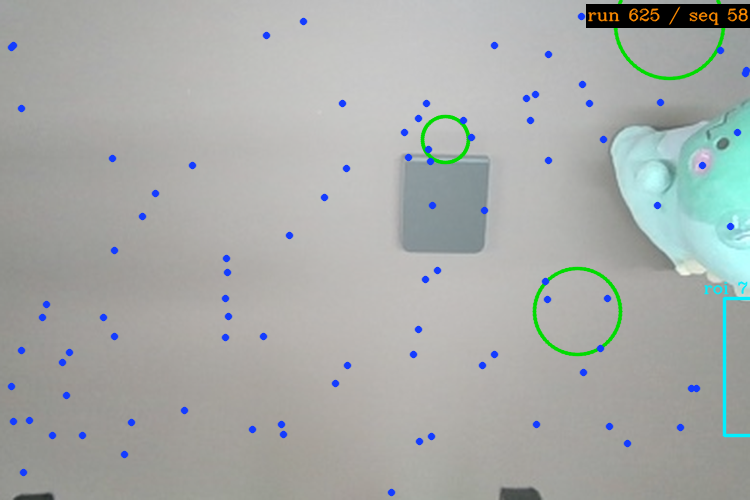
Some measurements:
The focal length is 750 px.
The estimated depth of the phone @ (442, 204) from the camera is 63.0 cm.
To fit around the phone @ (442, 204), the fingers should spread 7.3 cm.
